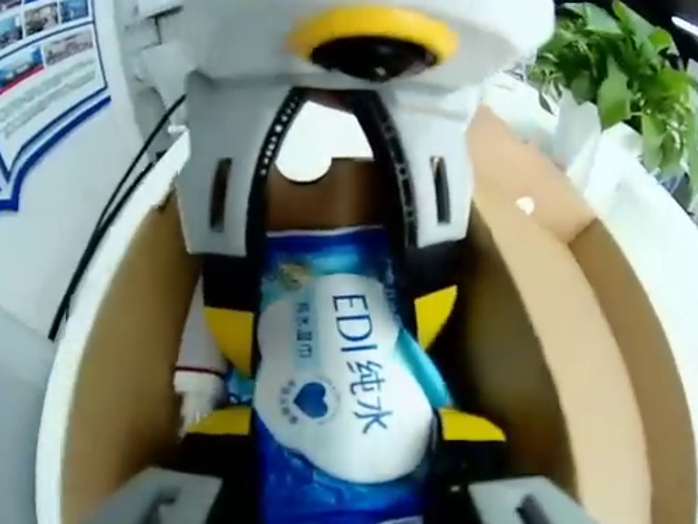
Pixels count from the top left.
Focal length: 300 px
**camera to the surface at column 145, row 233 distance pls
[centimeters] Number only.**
11.3

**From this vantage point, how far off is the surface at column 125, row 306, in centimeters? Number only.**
9.7

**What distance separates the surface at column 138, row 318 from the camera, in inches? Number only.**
4.1

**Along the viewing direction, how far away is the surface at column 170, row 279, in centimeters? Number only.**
13.4

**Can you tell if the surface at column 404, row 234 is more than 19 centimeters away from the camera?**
No.

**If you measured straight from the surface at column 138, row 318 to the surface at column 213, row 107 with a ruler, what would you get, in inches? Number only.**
3.7

